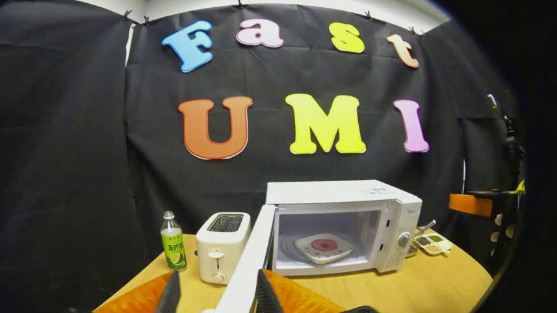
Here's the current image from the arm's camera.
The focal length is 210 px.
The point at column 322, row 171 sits 34.1 in from the camera.
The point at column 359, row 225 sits 22.8 in from the camera.
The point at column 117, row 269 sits 21.2 in from the camera.
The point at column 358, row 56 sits 35.6 in from the camera.
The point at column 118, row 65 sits 24.7 in from the camera.
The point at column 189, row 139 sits 30.7 in from the camera.
